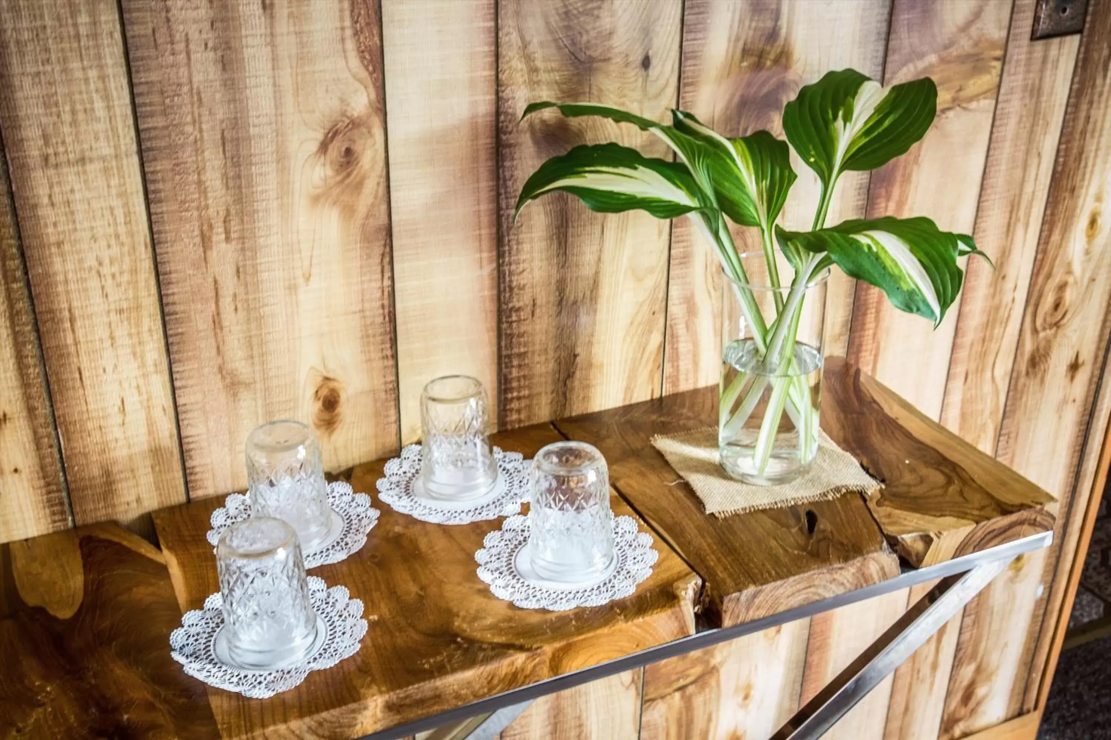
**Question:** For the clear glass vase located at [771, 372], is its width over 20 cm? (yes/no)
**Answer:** no

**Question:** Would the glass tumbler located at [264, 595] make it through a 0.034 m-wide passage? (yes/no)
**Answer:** no

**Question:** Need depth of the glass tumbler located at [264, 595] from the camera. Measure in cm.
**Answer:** 119.7 cm

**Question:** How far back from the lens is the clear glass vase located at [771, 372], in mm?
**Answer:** 1361 mm

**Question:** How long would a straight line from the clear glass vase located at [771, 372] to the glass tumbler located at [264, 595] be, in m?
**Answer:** 0.439 m

